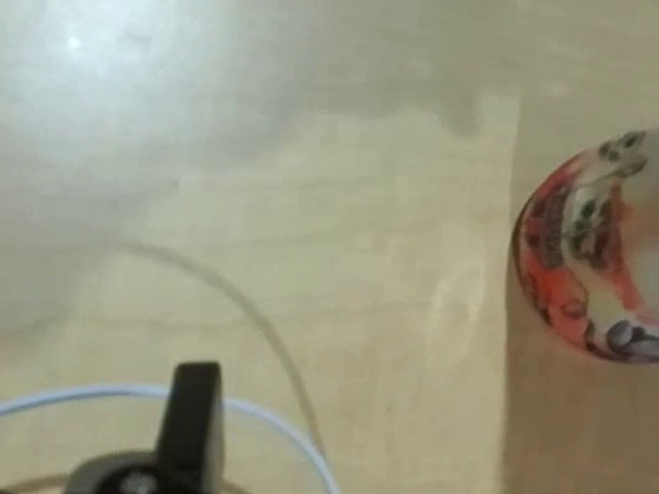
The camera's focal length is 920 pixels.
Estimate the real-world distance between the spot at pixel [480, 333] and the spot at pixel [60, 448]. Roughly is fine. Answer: Around 13 cm.
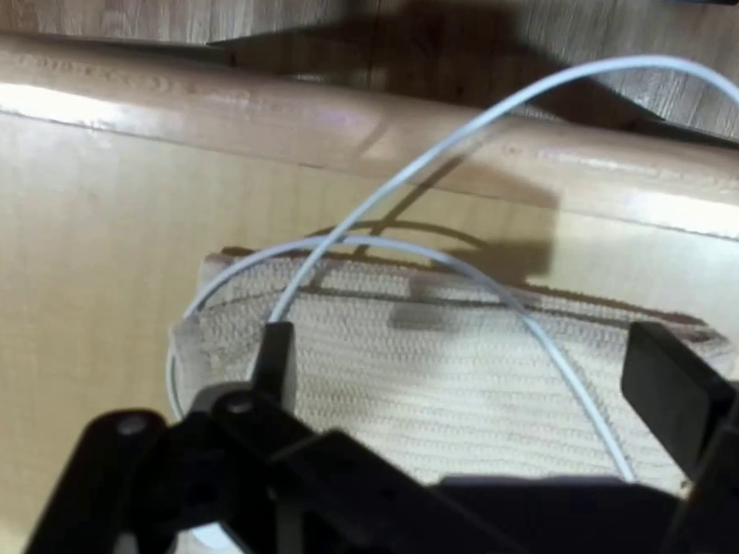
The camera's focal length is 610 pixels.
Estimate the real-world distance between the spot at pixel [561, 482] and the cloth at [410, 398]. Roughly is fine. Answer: Around 12 cm.
